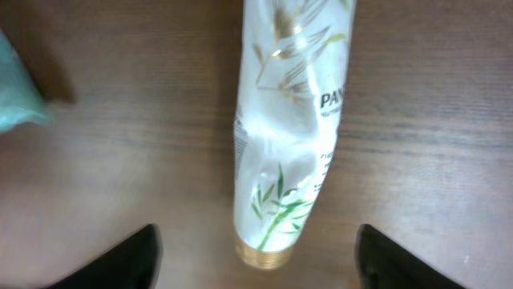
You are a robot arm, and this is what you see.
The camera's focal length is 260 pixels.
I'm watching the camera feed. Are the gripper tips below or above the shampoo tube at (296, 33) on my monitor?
Below.
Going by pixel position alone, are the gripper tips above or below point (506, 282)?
Above.
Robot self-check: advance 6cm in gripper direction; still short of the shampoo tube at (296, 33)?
Nope.
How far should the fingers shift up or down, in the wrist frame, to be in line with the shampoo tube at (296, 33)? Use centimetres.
6.8cm up.
